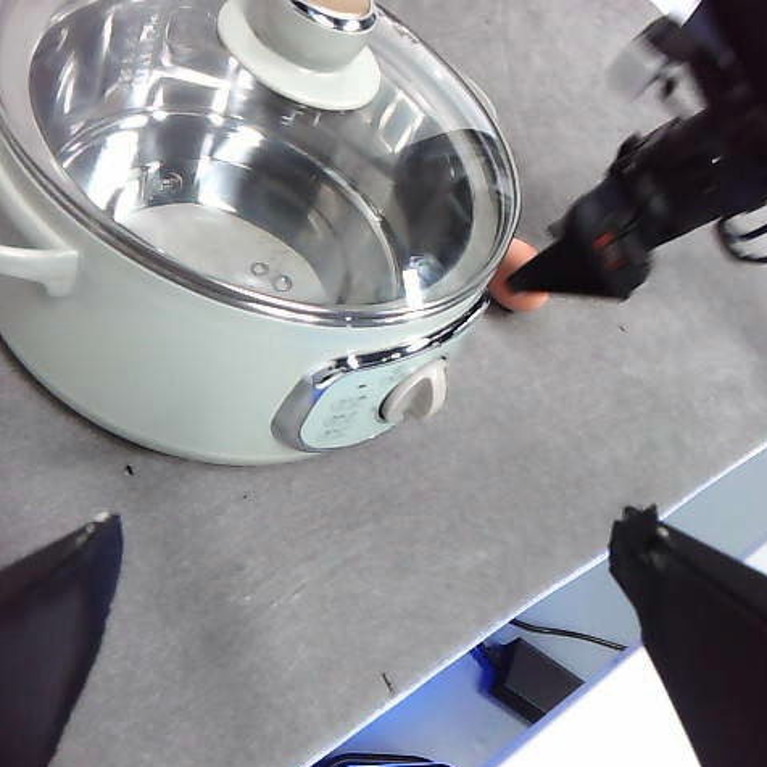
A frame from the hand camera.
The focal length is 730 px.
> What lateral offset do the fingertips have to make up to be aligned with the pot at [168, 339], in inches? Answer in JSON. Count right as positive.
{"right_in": -3.0}
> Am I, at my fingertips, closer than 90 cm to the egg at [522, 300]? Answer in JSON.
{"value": true}
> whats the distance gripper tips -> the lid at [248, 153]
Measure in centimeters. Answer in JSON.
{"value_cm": 34.7}
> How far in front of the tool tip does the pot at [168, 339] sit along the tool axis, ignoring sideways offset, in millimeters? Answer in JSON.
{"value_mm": 149}
